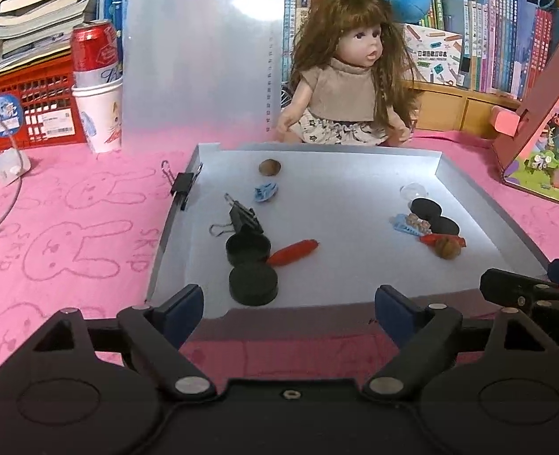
### farther from camera: point <175, 247> or point <298, 347>?
point <175, 247>

### Compute the norm of the vector from point <79, 304> to point <98, 176>. Answer in cm. Number only.
20.7

### Need depth of point <98, 176> from the camera. Answer in cm. Number only.
35.5

